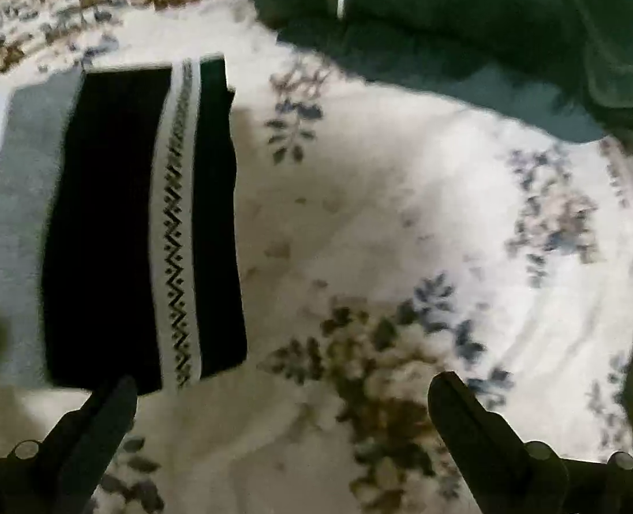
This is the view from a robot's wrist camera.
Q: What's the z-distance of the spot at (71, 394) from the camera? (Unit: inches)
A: 9.2 inches
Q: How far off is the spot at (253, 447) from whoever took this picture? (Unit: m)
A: 0.261 meters
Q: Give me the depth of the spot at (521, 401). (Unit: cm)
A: 31.2 centimeters
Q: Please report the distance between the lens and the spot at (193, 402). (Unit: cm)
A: 26.3 centimeters
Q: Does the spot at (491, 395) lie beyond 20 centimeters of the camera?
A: yes
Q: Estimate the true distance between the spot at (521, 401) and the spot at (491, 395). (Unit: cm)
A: 4.5 centimeters
